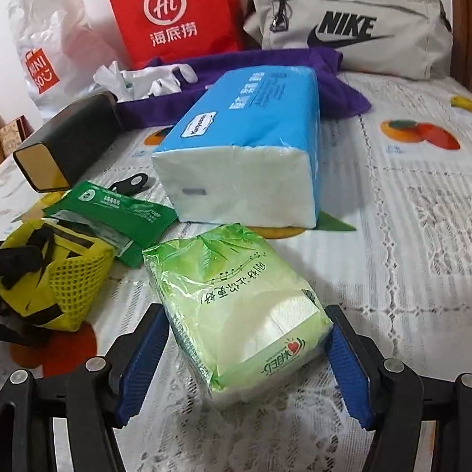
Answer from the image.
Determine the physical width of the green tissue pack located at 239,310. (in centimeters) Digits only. 5.5
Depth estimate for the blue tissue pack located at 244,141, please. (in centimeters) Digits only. 13.3
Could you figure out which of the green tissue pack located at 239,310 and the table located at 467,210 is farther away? table
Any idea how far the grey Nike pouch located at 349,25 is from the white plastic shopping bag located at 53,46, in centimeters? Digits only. 52.6
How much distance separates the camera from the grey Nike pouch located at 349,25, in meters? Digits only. 0.318
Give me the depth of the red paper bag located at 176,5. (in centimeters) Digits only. 36.2
